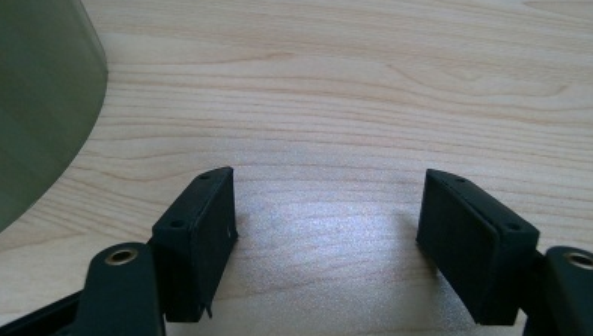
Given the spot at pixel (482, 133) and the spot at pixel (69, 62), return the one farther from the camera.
The spot at pixel (482, 133).
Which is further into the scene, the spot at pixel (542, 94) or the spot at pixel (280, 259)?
The spot at pixel (542, 94).
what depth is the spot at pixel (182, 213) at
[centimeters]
6.8 cm.
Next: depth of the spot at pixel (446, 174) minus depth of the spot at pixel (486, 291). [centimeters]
2.1 cm.
